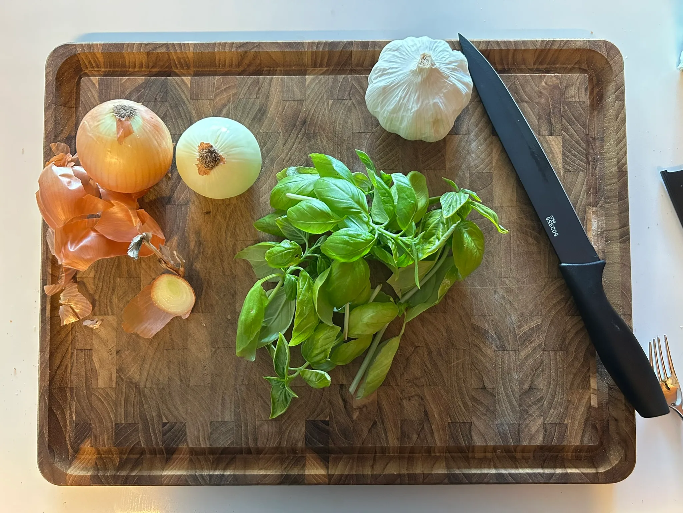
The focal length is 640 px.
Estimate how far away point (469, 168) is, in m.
0.513
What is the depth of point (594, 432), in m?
0.505
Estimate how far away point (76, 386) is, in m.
0.511
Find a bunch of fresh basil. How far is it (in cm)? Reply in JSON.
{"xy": [342, 271], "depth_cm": 44.7}
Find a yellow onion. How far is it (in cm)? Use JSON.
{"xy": [124, 146], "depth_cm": 46.1}
